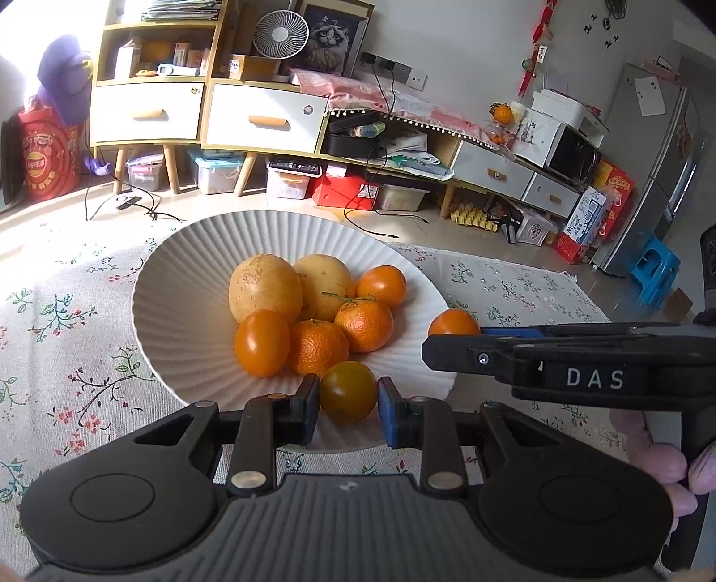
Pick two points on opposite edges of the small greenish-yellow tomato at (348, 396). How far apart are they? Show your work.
Actual span ≈ 2.7 cm
Opposite edges: (348, 421), (350, 361)
Apparent span = √((350 - 348)² + (421 - 361)²) = 60 px
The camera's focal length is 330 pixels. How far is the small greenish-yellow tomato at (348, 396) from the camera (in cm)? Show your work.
Distance = focal length · actual span / apparent span = 330 · 2.7 / 60 = 14.9 cm
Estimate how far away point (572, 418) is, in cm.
22.9
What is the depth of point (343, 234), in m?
0.281
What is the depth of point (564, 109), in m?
1.095
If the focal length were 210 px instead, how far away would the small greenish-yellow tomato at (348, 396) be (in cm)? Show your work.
Distance = focal length · actual span / apparent span = 210 · 2.7 / 60 = 9.4 cm
